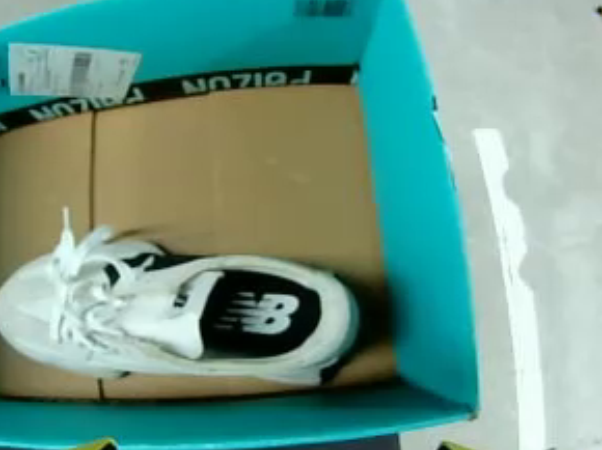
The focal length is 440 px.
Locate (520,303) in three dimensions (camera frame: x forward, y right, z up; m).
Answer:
(1.168, 0.647, -0.211)

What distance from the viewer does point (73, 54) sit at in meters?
0.30

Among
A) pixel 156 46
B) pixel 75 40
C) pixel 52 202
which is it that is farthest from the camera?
pixel 52 202

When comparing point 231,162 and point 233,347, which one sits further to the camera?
point 231,162

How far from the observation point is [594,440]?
107.4 cm

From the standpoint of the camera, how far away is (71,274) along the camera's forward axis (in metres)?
0.27

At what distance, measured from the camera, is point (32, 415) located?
254 millimetres

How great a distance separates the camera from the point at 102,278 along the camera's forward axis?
0.911 ft

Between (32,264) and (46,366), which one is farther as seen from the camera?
(46,366)

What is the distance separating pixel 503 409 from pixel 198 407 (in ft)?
3.62

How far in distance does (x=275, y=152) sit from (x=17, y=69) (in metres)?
0.24

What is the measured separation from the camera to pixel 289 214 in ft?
1.23

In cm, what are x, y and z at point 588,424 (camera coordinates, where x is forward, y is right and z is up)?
(108.8, 94.4, -59.4)

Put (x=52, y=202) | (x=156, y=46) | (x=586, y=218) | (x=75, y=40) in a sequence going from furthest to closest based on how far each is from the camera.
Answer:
(x=586, y=218), (x=52, y=202), (x=156, y=46), (x=75, y=40)

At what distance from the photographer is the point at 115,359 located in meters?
0.26

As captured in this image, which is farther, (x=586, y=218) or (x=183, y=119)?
(x=586, y=218)

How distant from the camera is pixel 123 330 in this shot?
25.5 cm

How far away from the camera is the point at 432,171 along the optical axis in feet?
0.81

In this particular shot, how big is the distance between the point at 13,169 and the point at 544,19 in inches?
72.25

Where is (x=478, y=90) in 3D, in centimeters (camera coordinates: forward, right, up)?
(133.3, 58.3, 46.2)

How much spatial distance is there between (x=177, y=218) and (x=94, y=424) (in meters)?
0.19

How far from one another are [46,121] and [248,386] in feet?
1.07

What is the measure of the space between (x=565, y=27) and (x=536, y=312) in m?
1.18
